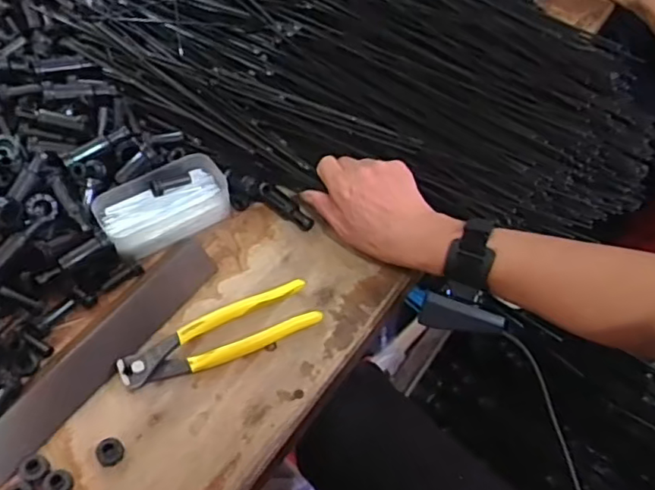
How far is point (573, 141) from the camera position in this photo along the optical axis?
568 millimetres

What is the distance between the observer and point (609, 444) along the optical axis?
38.90 inches

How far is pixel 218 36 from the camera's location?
0.673 meters

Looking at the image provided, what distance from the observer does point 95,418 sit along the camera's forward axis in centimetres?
47.7

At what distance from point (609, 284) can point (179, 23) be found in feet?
1.724

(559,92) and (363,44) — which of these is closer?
(559,92)

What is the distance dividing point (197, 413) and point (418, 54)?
40.3 cm

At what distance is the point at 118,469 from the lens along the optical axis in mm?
453

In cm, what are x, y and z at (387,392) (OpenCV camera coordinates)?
(6.1, 15.1, 61.6)

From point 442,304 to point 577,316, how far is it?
0.107 metres

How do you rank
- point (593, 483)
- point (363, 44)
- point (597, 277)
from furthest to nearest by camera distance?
point (593, 483)
point (363, 44)
point (597, 277)

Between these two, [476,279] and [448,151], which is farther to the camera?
[448,151]

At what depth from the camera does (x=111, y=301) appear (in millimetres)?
543

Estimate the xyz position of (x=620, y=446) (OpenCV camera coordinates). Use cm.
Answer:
(48.3, 33.2, 98.2)

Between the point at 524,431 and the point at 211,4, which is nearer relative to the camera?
the point at 211,4

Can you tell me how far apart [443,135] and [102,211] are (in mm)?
331

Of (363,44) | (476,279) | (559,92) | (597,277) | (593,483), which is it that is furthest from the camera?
(593,483)

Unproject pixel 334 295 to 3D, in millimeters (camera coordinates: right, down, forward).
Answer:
(6, 46, 546)

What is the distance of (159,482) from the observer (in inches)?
17.55

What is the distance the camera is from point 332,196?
21.56 inches

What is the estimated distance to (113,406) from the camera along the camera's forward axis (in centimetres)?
48.1

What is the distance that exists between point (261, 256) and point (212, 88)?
0.620ft
